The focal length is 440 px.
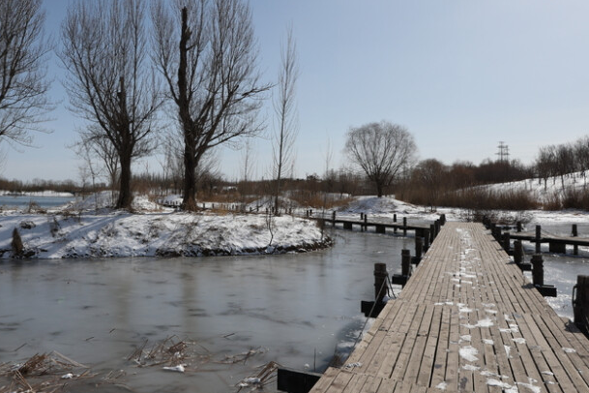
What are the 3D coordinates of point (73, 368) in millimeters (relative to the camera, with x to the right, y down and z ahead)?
(-2506, 1934, 4741)

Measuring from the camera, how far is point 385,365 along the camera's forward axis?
12.9 feet

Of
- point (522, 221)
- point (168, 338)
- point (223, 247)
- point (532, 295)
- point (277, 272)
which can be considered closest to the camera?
point (168, 338)

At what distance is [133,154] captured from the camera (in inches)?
683

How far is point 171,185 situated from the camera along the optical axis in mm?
38518

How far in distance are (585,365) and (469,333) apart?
110cm

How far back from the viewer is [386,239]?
72.6 feet

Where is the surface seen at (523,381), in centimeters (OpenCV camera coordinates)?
(172, 142, 380)

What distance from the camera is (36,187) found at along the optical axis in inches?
2707

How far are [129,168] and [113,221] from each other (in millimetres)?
3229

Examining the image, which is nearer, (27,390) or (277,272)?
(27,390)

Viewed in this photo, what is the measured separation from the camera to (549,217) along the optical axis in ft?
111

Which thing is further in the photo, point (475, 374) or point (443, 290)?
point (443, 290)

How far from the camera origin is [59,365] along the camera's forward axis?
15.7 ft

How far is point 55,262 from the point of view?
11.7 metres

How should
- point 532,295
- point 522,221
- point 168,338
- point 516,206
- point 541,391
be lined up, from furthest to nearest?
point 516,206 → point 522,221 → point 532,295 → point 168,338 → point 541,391

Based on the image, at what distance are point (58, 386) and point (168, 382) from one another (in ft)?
3.61

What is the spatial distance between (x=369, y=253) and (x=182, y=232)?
676 centimetres

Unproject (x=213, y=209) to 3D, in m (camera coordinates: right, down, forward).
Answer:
(-3.62, 0.56, 18.82)

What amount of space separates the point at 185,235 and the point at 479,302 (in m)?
9.93

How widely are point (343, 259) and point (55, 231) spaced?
920 cm

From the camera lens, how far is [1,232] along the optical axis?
40.7 feet

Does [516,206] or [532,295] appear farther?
[516,206]
